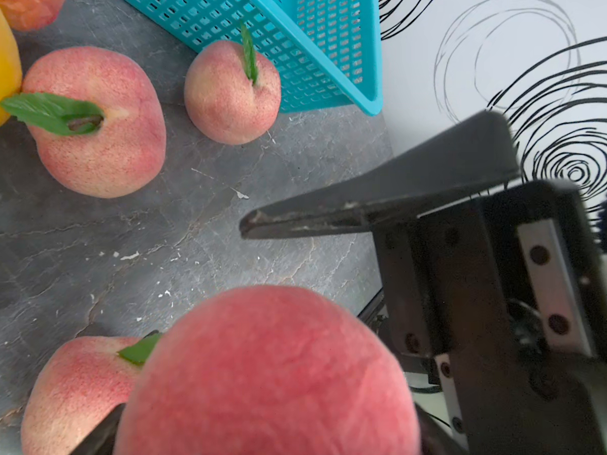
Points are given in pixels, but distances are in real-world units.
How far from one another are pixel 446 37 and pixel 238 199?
513 mm

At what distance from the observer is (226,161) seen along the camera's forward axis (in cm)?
31.7

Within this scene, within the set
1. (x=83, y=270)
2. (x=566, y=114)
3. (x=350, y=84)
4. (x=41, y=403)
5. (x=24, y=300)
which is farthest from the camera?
(x=566, y=114)

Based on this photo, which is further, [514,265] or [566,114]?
[566,114]

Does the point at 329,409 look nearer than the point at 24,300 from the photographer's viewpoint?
Yes

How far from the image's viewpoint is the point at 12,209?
17.6 centimetres

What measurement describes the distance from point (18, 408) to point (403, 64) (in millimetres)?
709

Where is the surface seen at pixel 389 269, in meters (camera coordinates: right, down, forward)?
(0.036, 0.017, 0.152)

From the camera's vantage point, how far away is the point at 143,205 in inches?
9.54

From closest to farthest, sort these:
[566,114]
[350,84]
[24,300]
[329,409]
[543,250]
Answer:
1. [329,409]
2. [543,250]
3. [24,300]
4. [350,84]
5. [566,114]

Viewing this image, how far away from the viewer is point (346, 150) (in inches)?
20.14

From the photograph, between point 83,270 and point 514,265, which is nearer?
point 514,265

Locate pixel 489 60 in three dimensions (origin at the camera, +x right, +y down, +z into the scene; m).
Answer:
(0.299, -0.258, 0.597)

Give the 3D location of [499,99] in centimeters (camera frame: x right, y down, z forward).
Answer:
(31.8, -19.9, 60.5)

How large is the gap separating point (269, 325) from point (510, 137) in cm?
8.2

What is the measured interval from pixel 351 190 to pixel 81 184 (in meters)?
0.153

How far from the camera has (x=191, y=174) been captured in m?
0.282

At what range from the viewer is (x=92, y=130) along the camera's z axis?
0.165 metres

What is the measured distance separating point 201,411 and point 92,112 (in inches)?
6.43

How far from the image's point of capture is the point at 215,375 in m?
0.063

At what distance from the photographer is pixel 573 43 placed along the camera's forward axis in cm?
54.3

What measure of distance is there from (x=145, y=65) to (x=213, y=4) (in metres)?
0.072

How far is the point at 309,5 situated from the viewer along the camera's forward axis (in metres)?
0.427
